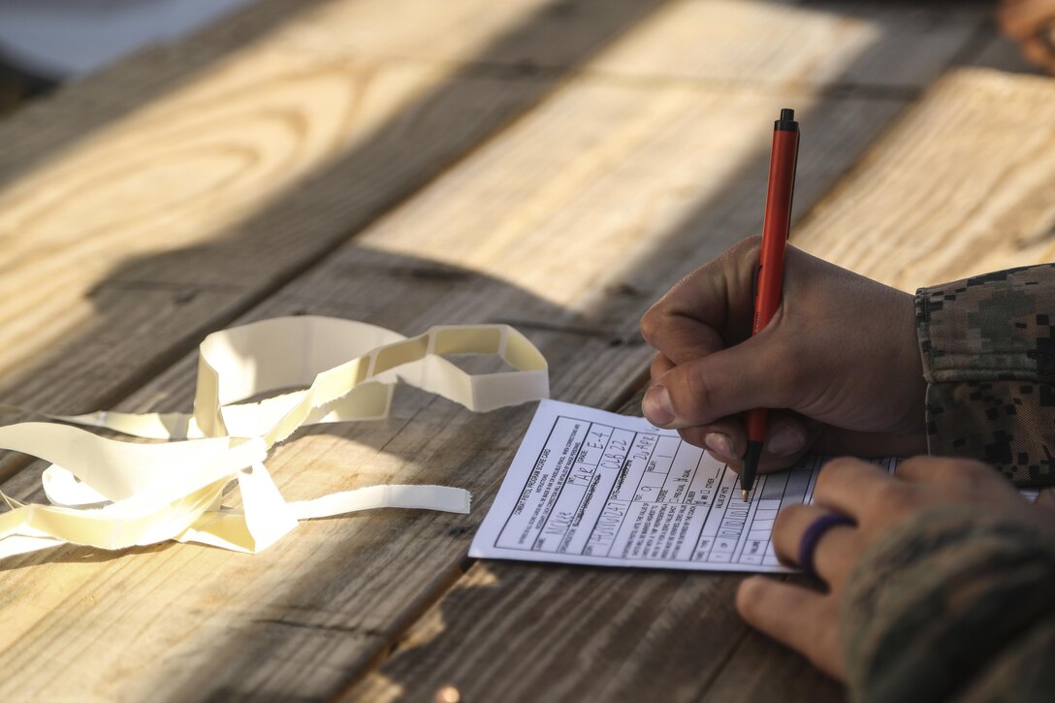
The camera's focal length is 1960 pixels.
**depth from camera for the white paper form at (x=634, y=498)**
Roughly 0.713 m.

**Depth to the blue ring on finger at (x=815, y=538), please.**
0.638 m.

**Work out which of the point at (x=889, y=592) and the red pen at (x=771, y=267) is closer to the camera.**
The point at (x=889, y=592) is nearer.

